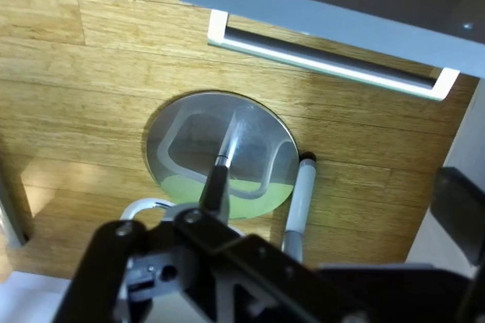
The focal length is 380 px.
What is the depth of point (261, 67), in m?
1.01
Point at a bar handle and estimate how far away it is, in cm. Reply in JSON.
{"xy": [330, 62], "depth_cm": 25.5}
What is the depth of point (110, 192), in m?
1.32
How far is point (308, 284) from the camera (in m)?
0.08
